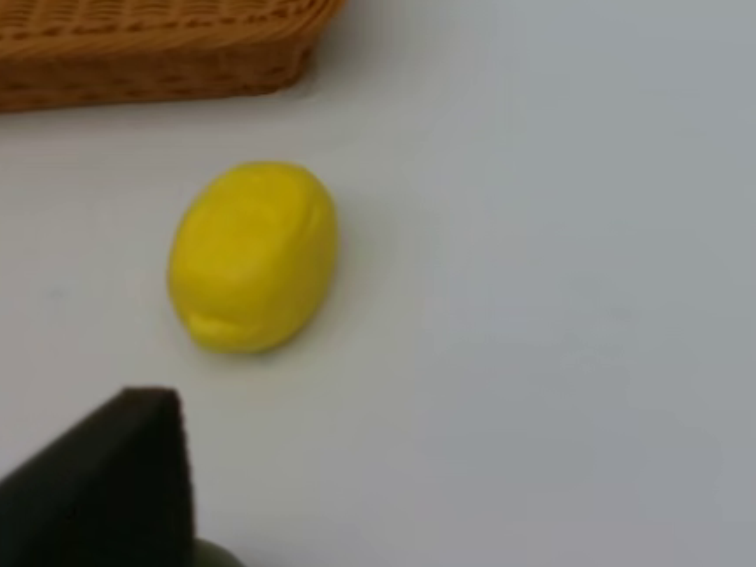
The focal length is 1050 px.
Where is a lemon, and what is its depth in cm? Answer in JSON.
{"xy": [252, 258], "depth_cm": 40.2}
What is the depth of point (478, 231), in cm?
47.6
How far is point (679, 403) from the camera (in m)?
0.412
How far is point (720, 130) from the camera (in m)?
0.519
